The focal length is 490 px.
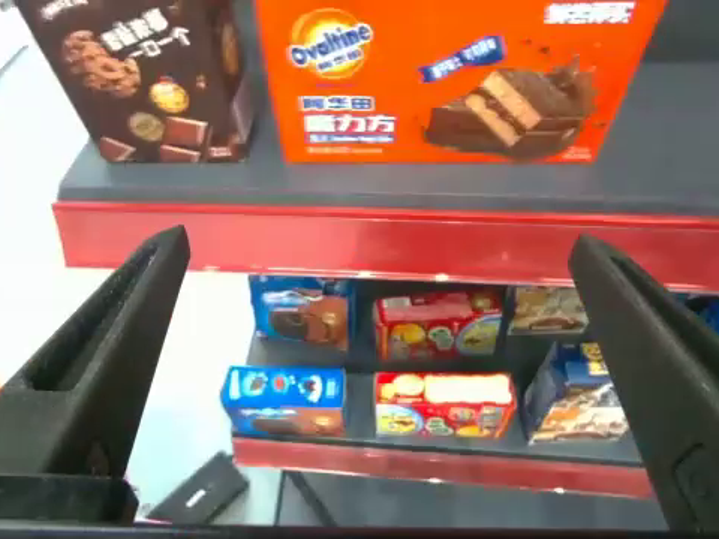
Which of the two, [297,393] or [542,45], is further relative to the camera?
[297,393]

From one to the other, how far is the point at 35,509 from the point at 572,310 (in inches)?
23.95

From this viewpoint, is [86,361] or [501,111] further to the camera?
[501,111]

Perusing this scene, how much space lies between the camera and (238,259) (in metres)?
0.274

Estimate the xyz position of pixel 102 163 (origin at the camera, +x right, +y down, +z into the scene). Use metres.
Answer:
(-0.154, -0.063, 0.285)

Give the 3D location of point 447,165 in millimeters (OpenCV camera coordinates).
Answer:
(46, -55, 262)

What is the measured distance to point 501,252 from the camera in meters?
0.250

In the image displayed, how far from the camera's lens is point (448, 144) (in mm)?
254

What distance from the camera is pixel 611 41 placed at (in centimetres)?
21.0

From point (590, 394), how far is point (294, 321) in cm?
33.8

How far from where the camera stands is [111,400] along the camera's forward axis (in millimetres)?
84

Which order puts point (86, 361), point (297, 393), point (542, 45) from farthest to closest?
point (297, 393), point (542, 45), point (86, 361)

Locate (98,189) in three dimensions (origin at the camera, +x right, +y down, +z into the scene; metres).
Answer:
(-0.150, -0.046, 0.273)

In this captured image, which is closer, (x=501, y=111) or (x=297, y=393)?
(x=501, y=111)

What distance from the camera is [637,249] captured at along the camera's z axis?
24.1 cm

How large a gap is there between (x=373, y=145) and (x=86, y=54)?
0.148 meters

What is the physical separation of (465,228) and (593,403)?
1.053ft

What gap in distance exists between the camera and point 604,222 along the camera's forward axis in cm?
23.7

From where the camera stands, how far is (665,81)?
0.304 meters

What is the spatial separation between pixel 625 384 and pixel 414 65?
6.70 inches

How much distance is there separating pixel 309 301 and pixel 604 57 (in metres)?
0.427

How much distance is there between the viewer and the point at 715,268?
241 mm

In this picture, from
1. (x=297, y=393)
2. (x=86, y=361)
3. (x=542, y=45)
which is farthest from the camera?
(x=297, y=393)
